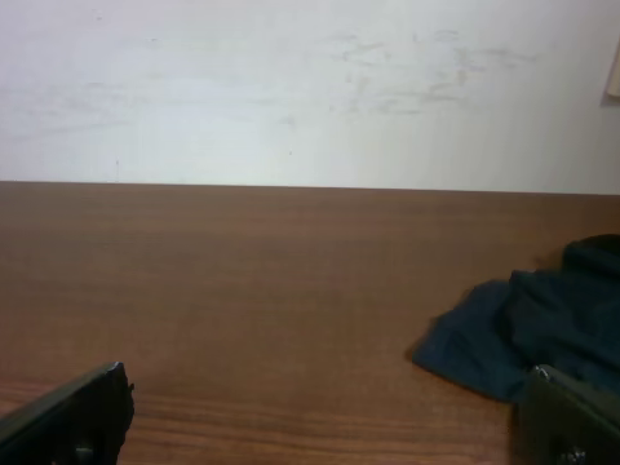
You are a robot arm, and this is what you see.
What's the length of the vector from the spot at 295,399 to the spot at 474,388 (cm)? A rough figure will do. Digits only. 13
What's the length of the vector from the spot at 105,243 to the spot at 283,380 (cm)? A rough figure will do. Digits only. 30
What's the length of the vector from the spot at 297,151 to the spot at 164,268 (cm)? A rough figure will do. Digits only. 26
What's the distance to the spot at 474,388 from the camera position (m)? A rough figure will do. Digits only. 0.29
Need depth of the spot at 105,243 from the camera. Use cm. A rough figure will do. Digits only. 49
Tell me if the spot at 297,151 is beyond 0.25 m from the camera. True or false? True.
